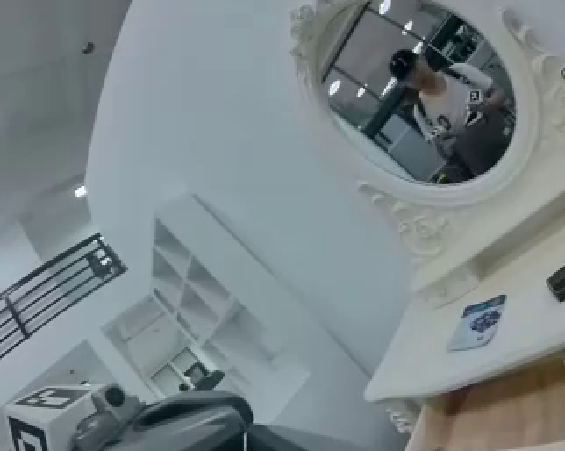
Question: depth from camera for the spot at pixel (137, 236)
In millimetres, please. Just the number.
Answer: 2301

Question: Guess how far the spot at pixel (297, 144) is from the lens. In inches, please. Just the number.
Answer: 38.4

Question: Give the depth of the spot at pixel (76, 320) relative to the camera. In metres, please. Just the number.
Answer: 2.413

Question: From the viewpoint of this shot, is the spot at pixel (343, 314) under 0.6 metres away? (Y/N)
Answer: N

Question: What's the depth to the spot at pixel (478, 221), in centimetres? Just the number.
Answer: 66.3

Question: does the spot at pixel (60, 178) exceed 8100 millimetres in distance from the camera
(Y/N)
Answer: N

